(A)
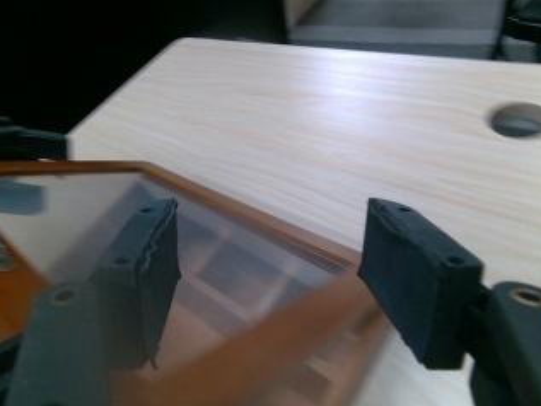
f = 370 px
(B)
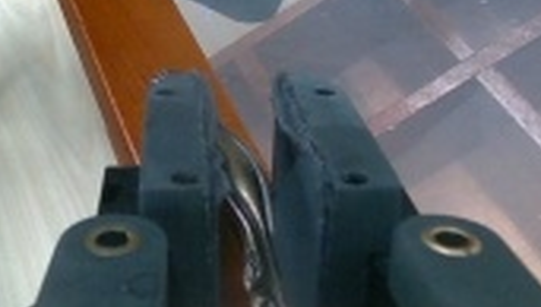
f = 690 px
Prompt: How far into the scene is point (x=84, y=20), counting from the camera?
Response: 16.1 centimetres.

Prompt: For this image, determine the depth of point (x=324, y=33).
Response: 18.9 centimetres.

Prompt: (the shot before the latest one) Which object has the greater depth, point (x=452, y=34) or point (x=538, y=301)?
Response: Point (x=452, y=34).

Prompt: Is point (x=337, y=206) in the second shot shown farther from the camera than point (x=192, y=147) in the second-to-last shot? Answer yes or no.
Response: No.

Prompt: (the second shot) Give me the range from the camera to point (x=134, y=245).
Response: 7.4 centimetres.

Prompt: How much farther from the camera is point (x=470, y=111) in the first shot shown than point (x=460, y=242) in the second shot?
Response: 29.7 centimetres.

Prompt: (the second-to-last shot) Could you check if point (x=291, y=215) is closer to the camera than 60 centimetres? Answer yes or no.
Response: Yes.

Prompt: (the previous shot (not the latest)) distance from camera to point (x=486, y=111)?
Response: 37.0 centimetres.

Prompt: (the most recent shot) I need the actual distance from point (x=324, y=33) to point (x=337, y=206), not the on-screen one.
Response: 11.3 centimetres.

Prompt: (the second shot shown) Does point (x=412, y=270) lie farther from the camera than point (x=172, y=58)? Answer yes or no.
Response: No.

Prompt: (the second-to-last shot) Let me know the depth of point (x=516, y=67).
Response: 39.8 centimetres.

